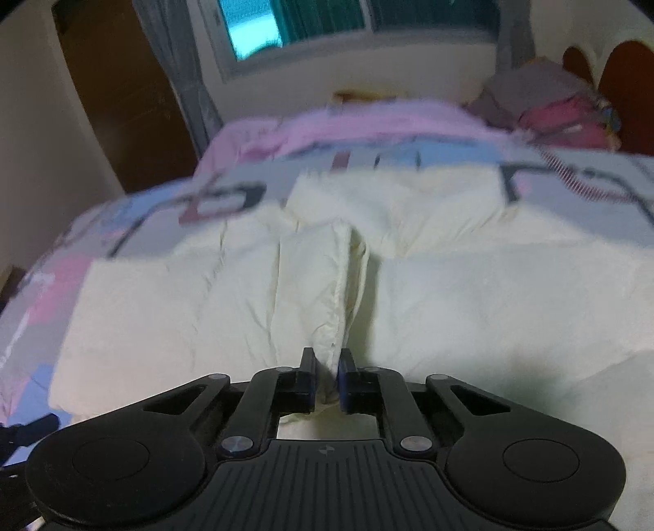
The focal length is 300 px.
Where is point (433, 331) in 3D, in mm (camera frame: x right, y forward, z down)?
(68, 188, 32)

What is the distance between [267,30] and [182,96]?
612 mm

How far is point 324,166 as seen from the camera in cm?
43.7

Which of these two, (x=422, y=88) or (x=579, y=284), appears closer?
(x=579, y=284)

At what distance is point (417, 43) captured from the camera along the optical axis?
1.192 metres

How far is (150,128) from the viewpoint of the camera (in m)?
1.586

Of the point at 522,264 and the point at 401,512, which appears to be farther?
the point at 522,264

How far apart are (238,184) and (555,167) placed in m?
0.487

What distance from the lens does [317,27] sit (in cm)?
122.8

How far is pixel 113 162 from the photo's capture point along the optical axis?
5.808ft

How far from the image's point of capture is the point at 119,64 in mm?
1211

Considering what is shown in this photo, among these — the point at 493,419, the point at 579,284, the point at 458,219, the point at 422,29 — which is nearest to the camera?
the point at 493,419

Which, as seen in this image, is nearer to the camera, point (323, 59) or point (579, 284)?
point (579, 284)

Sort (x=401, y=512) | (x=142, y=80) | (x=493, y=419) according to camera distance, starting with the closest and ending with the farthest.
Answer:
(x=401, y=512) < (x=493, y=419) < (x=142, y=80)

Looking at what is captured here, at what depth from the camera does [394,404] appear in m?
0.075

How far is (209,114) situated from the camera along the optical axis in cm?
150.3

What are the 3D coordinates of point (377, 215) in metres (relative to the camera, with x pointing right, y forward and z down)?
(0.045, 0.270, -0.061)

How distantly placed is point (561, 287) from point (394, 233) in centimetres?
14.8

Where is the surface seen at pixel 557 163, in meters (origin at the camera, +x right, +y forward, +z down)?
(0.339, 0.331, -0.177)

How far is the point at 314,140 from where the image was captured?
1.890 ft

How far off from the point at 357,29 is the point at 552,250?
5.464ft

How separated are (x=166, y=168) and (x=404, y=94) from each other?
159.1cm

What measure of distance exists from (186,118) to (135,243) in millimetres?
1551
